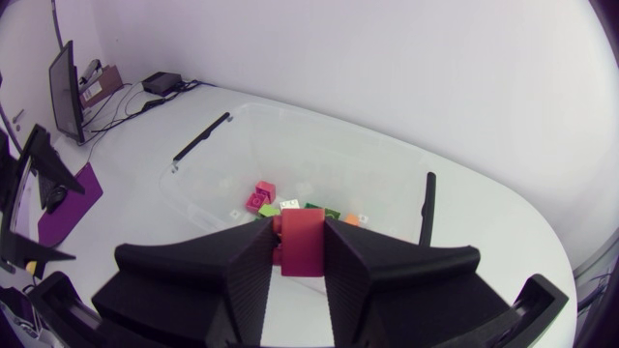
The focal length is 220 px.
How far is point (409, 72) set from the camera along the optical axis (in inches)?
16.66

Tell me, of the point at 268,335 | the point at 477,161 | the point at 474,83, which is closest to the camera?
the point at 268,335

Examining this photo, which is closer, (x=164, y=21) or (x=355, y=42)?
(x=355, y=42)

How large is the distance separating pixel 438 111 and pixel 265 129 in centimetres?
40.1

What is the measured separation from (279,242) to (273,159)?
268 mm

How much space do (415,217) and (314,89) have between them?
481mm

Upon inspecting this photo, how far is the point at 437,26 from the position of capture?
31.9cm

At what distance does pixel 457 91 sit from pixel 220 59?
74.4 cm

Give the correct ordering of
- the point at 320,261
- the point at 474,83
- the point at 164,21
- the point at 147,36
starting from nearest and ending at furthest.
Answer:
the point at 320,261
the point at 474,83
the point at 164,21
the point at 147,36

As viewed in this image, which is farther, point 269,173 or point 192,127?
point 192,127

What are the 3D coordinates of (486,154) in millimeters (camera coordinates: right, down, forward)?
(477, -23, 413)

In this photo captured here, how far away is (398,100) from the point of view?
480 millimetres

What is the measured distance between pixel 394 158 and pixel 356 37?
33.2 centimetres

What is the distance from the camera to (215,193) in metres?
0.308

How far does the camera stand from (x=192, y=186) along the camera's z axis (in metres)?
0.263

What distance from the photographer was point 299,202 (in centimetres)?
39.7

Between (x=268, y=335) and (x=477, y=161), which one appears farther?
(x=477, y=161)

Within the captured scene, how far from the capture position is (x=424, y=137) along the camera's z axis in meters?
0.501

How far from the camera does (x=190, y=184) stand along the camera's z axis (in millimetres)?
258

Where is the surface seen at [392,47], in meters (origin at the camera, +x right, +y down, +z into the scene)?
(0.202, -0.254, 0.408)

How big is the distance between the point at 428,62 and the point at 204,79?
0.813 meters

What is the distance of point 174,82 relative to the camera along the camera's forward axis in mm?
792

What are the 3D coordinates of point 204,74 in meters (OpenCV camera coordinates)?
(-0.394, -0.362, 0.791)
